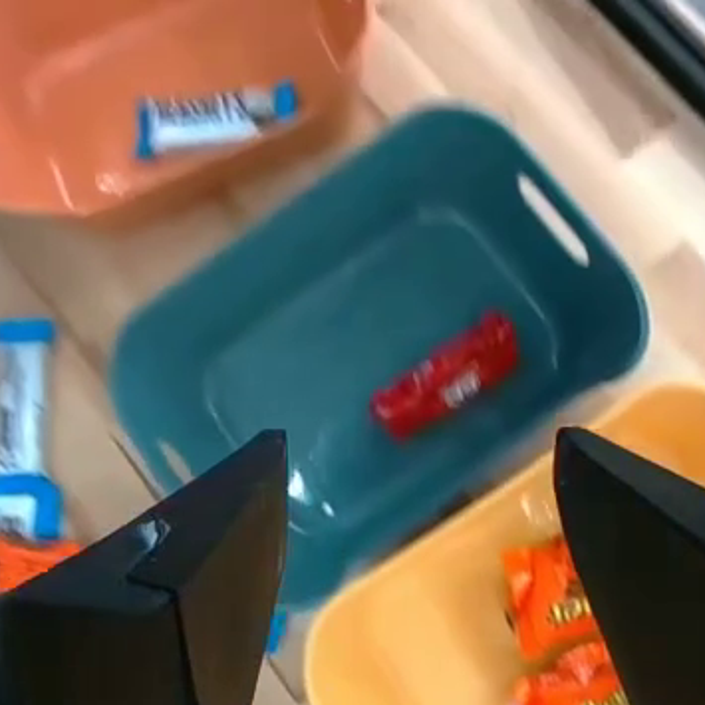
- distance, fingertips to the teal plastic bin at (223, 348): 0.247 m
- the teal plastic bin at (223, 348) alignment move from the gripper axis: 0.092 m to the left, 0.059 m down
